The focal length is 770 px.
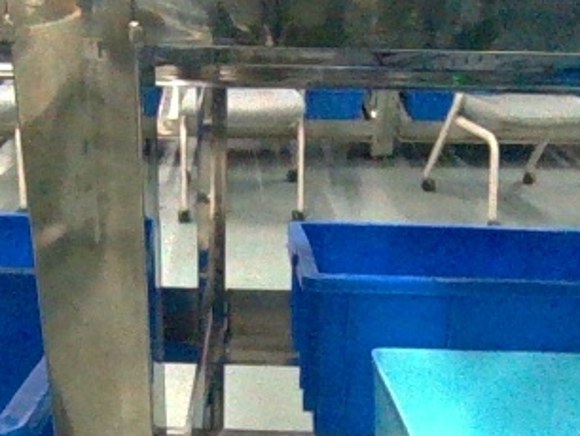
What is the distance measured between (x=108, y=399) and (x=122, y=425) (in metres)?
0.012

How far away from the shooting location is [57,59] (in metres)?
0.220

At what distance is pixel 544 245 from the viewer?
109.1 cm

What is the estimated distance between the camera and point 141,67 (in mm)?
228

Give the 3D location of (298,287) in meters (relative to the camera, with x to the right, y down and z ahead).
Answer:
(0.007, 0.072, 0.795)

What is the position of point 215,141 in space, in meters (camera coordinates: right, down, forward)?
(-0.099, -0.097, 0.996)

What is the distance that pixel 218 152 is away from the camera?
1.003 meters

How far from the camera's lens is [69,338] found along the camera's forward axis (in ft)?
0.825

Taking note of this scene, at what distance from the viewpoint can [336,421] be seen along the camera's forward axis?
30.82 inches

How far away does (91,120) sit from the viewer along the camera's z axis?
227 mm

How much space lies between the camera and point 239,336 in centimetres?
106.8

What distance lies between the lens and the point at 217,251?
1047 millimetres

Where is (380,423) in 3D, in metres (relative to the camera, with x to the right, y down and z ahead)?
(0.082, 0.191, 0.702)
